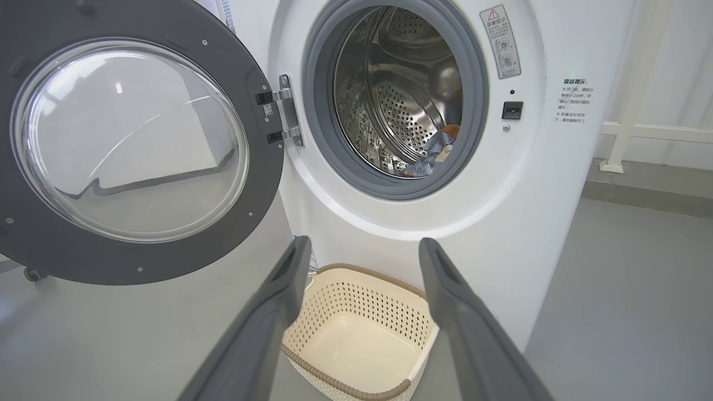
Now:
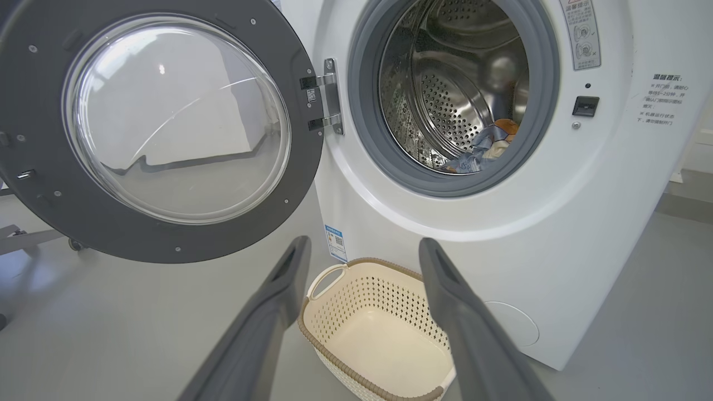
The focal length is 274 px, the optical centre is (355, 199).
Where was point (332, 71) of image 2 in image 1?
[287, 86]
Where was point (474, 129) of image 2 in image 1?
[430, 135]
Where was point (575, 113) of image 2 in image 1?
[504, 117]
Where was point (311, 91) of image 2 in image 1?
[267, 106]
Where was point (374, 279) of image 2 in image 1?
[344, 284]
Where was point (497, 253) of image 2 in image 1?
[452, 249]
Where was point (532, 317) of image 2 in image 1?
[489, 306]
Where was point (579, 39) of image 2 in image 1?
[501, 51]
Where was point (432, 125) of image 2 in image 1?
[391, 132]
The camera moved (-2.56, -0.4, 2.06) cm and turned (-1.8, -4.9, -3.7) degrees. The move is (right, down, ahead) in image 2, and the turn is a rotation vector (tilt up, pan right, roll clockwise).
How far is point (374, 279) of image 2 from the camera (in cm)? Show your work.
Match in image 1: (344, 284)
Lens distortion: small
Corrected for the turn = (344, 284) rotated by (1.8, 4.9, 3.7) degrees = (362, 274)
Parallax in x = 362 − 374 = -12 px
Pixels from centre = 362 − 355 = 7 px
Depth = (focal length × move right − pixels from centre × move ahead) ÷ parallax = (274 × (-2.56) − 7 × 2.06) ÷ (-12) = (-701.44 − 14.42) ÷ (-12) = -715.86 ÷ (-12) = 59.7 cm
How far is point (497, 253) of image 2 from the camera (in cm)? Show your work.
Match in image 1: (452, 249)
Lens distortion: small
Corrected for the turn = (452, 249) rotated by (1.8, 4.9, 3.7) degrees = (475, 249)
Parallax in x = 475 − 497 = -22 px
Pixels from centre = 475 − 355 = 120 px
Depth = (focal length × move right − pixels from centre × move ahead) ÷ parallax = (274 × (-2.56) − 120 × 2.06) ÷ (-22) = (-701.44 − 247.2) ÷ (-22) = -948.64 ÷ (-22) = 43.1 cm
